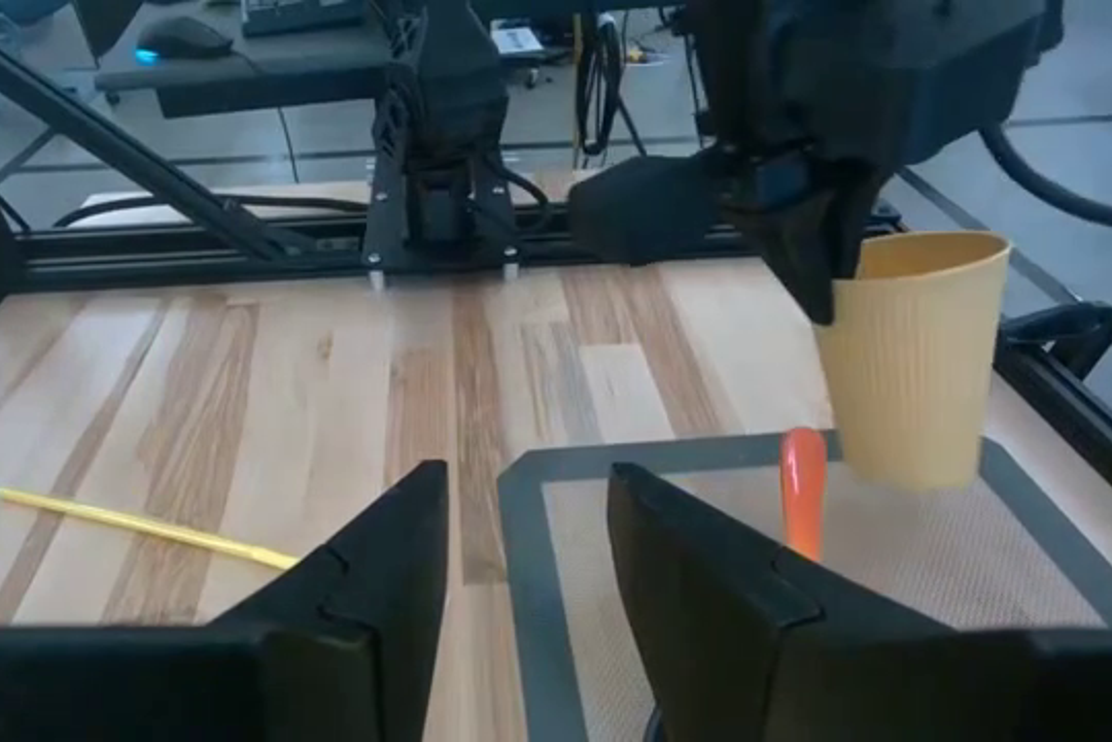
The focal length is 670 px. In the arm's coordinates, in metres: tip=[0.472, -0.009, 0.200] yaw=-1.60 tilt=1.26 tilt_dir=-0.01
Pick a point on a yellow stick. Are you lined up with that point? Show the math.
Yellow stick: at (139, 524)
Spot straight below the gripper: below the image
Offset right in the image ~ -0.196 m
Offset up in the image ~ 0.159 m
Image right, in the arm's axes = (cos(yaw), sin(yaw)) = (cos(-1.60), sin(-1.60)) = (-0.029, -1.000)
Image up, in the arm's axes = (-sin(yaw), cos(yaw)) = (1.000, -0.029)
Move = offset right * image right + offset up * image up = -0.196 * (-0.029, -1.000) + 0.159 * (1.000, -0.029) = (0.165, 0.191) m
Goal = tip + move = (0.472, -0.009) + (0.165, 0.191) = (0.637, 0.182) m
Distance to move = sqrt(0.165**2 + 0.191**2) = 0.252 m
Lined up (within 0.02 m)? 0.252 >= 0.02, so no
